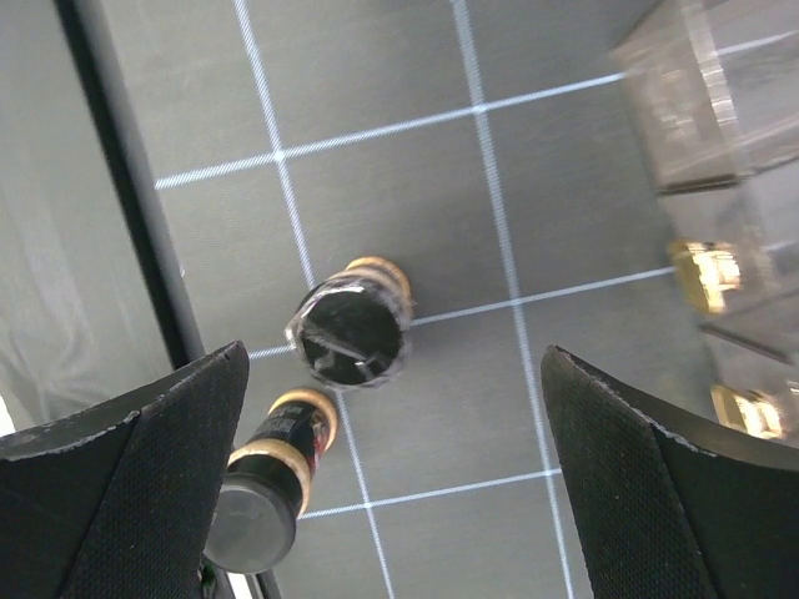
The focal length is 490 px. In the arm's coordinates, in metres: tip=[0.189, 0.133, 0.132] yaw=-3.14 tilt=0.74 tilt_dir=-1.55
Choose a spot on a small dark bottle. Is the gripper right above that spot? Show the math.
Small dark bottle: pixel (265, 493)
Going straight down, the gripper lands at: (394, 344)
Offset right in the image ≈ -0.048 m
Offset up in the image ≈ -0.058 m
Image right, in the arm's axes = (cos(yaw), sin(yaw)) = (cos(-3.14), sin(-3.14)) = (-1.000, -0.002)
Image up, in the arm's axes = (-sin(yaw), cos(yaw)) = (0.002, -1.000)
Move = offset right * image right + offset up * image up = -0.048 * (-1.000, -0.002) + (-0.058) * (0.002, -1.000) = (0.048, 0.058) m
Target = tip + move = (0.189, 0.133) + (0.048, 0.058) = (0.237, 0.191) m
Distance to move = sqrt(0.048^2 + 0.058^2) = 0.075 m
Lined up (within 0.02 m)? 0.075 >= 0.02, so no
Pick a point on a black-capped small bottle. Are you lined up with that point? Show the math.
Black-capped small bottle: pixel (347, 327)
Going straight down, the gripper lands at: (394, 344)
Offset right in the image ≈ -0.016 m
Offset up in the image ≈ 0.006 m
Image right, in the arm's axes = (cos(yaw), sin(yaw)) = (cos(-3.14), sin(-3.14)) = (-1.000, -0.002)
Image up, in the arm's axes = (-sin(yaw), cos(yaw)) = (0.002, -1.000)
Move = offset right * image right + offset up * image up = -0.016 * (-1.000, -0.002) + 0.006 * (0.002, -1.000) = (0.016, -0.006) m
Target = tip + move = (0.189, 0.133) + (0.016, -0.006) = (0.205, 0.127) m
Distance to move = sqrt(0.016^2 + (-0.006)^2) = 0.017 m
Lined up (within 0.02 m)? 0.017 < 0.02, so yes
